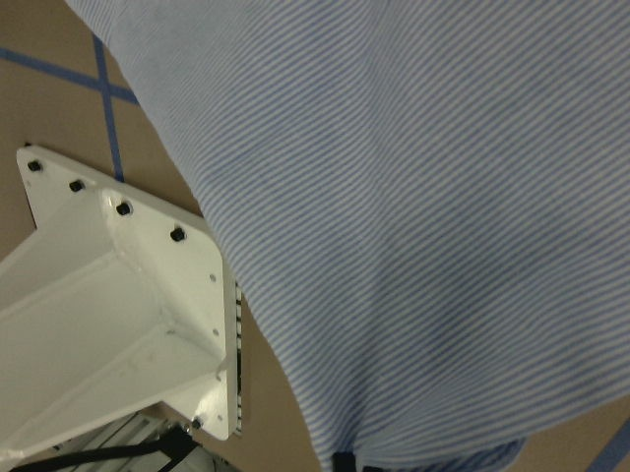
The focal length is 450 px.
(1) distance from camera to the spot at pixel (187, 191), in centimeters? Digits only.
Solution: 34.1
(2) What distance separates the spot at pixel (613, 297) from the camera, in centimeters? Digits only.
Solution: 16.2
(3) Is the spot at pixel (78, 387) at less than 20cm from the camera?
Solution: nope
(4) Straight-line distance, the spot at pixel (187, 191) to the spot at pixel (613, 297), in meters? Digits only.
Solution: 0.276
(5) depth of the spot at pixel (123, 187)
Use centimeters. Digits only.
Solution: 37.2
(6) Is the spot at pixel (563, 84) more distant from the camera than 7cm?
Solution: yep
